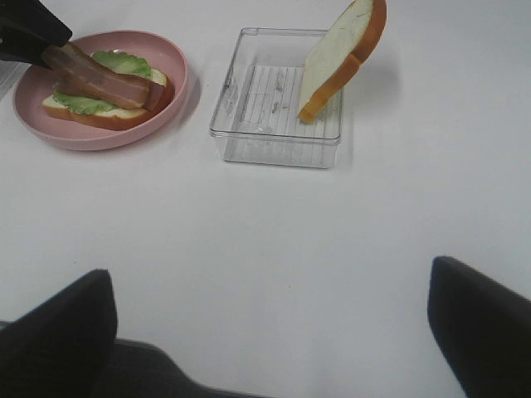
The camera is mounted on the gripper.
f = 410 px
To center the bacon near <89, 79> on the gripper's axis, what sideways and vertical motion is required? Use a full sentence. In the plane at right angles to the fingers, the tool must move to align with the bacon near <89, 79> by 19.4 cm to the left and 1.3 cm up.
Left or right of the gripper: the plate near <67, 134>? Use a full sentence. In the photo, the plate is found to the left of the gripper.
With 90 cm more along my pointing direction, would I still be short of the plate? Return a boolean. false
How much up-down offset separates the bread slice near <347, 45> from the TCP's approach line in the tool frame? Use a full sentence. In the tool frame, the up-or-down offset from the tool line to the bread slice near <347, 45> is 5.3 cm up.
